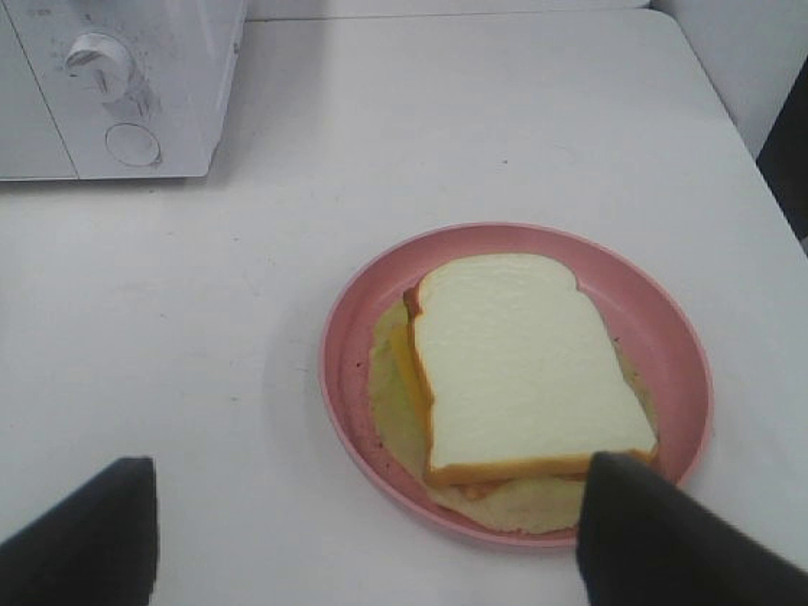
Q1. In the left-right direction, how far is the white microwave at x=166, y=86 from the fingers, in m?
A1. Left 0.120m

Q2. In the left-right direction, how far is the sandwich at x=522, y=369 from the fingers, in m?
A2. Right 0.082m

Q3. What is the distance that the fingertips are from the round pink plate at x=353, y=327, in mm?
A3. 312mm

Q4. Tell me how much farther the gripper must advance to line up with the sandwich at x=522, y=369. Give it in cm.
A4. 22.5cm

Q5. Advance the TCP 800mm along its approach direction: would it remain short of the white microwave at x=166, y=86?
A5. No

